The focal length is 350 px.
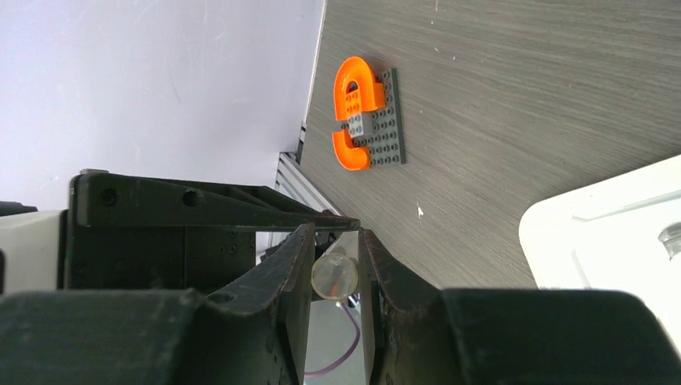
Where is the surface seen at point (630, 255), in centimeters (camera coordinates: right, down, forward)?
(22.5, 4.8, 26.9)

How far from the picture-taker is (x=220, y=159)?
71.0 centimetres

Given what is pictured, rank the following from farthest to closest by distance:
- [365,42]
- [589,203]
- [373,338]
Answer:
1. [365,42]
2. [589,203]
3. [373,338]

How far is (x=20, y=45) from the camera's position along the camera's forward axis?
46.3 cm

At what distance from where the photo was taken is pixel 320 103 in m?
0.623

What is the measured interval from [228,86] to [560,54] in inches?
21.02

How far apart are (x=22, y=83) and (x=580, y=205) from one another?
0.697 meters

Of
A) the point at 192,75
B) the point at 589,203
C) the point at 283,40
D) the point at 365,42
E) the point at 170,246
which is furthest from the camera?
the point at 283,40

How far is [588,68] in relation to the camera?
0.919ft

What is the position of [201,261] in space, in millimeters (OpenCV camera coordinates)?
(-77, 37, 187)

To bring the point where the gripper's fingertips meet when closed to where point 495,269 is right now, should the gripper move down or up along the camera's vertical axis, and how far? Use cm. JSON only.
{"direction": "down", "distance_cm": 6.5}

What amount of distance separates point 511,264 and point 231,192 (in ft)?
0.963

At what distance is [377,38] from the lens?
48.1 cm

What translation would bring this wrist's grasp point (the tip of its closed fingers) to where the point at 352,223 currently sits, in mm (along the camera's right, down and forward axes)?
(8, -2, 22)

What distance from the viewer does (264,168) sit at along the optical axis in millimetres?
786

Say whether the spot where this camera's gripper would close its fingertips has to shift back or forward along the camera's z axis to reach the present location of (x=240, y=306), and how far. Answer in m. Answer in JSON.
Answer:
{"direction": "back", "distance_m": 0.082}

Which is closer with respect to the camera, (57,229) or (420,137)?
(57,229)

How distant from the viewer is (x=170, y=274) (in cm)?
17.4

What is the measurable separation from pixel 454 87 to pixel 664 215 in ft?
0.727

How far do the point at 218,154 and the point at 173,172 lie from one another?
9.0 centimetres

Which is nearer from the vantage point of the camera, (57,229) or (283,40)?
(57,229)

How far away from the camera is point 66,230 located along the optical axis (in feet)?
0.494

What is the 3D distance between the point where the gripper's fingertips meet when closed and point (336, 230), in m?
0.020

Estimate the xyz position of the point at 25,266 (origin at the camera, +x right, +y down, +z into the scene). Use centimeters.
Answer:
(-12.8, 3.0, 13.9)

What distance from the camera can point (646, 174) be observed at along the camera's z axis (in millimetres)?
247

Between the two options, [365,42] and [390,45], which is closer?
[390,45]

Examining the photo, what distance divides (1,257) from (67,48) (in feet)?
1.636
